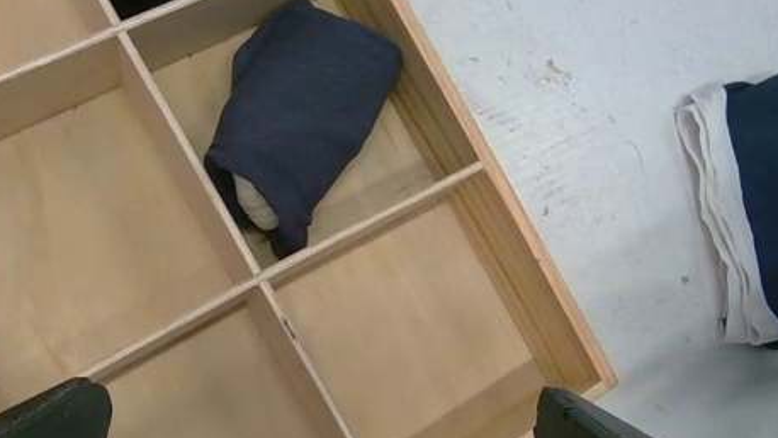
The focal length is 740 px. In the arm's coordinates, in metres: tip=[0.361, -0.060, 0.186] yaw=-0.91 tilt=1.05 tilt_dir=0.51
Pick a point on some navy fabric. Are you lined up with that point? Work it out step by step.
Navy fabric: at (318, 63)
Going straight down, the gripper lands at: (231, 412)
Gap right in the image: about 0.026 m
Gap up in the image: about 0.141 m
Image right, in the arm's axes = (cos(yaw), sin(yaw)) = (cos(-0.91), sin(-0.91)) = (0.614, -0.790)
Image up, in the arm's axes = (-sin(yaw), cos(yaw)) = (0.790, 0.614)
Move = gap right * image right + gap up * image up = 0.026 * (0.614, -0.790) + 0.141 * (0.790, 0.614) = (0.127, 0.066) m
New position = tip + move = (0.361, -0.060) + (0.127, 0.066) = (0.488, 0.006) m
Length of the move = sqrt(0.127^2 + 0.066^2) = 0.143 m
Lined up (within 0.02 m)? 0.143 >= 0.02, so no
